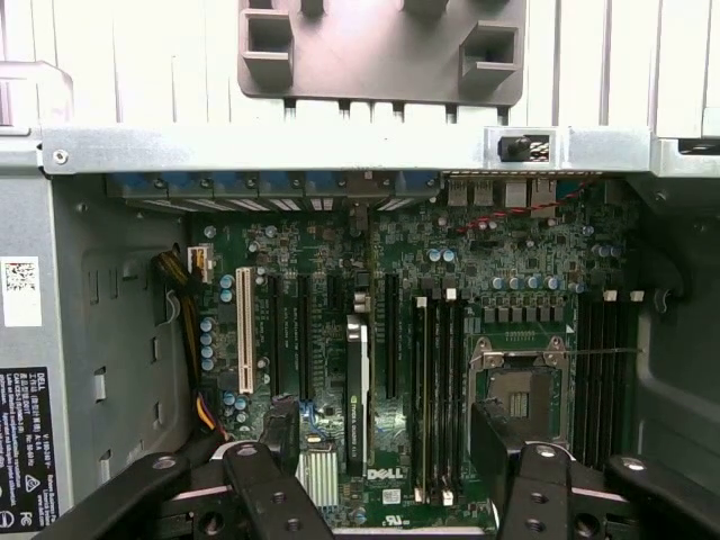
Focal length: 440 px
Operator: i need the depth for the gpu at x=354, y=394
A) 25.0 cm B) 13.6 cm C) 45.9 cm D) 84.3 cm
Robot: A
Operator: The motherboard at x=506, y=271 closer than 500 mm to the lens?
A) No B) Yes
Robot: B
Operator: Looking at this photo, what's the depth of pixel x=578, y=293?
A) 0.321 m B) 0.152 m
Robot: A
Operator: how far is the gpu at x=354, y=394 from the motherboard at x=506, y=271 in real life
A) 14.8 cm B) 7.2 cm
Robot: A
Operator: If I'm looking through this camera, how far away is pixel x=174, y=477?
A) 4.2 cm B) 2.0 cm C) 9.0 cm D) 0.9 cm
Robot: C
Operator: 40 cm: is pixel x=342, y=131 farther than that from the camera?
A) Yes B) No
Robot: B
